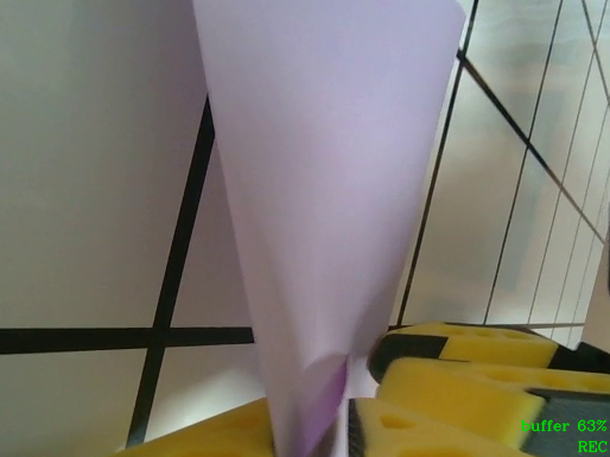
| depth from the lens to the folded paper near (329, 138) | 112 mm |
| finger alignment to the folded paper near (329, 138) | 2 mm right / 46 mm up |
